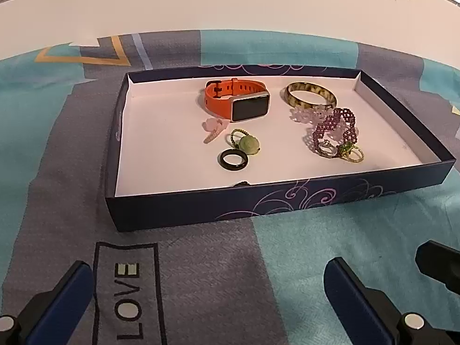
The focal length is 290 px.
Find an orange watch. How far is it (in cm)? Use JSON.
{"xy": [234, 99], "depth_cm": 25.0}
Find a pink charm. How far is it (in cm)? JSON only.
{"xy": [214, 125], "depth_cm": 25.0}
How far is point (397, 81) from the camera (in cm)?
41.7
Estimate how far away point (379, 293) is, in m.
0.078
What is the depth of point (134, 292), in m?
0.149
